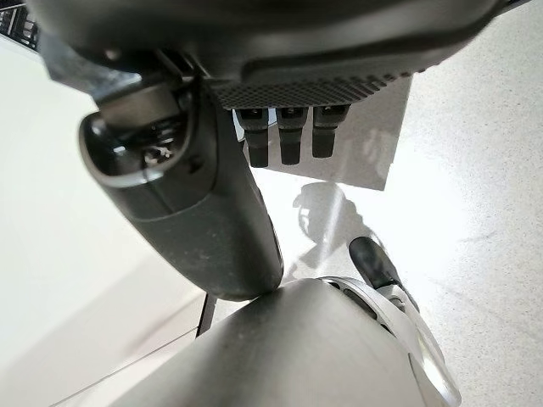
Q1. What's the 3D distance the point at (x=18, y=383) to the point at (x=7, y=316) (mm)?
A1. Approximately 92 mm

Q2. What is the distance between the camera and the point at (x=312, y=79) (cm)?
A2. Approximately 6.2 cm

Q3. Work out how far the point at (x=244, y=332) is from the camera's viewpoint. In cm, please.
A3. Approximately 7.5 cm

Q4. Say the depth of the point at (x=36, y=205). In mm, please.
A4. Approximately 296 mm

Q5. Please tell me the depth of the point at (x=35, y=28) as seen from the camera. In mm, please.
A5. Approximately 275 mm

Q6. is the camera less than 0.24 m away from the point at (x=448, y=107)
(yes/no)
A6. No

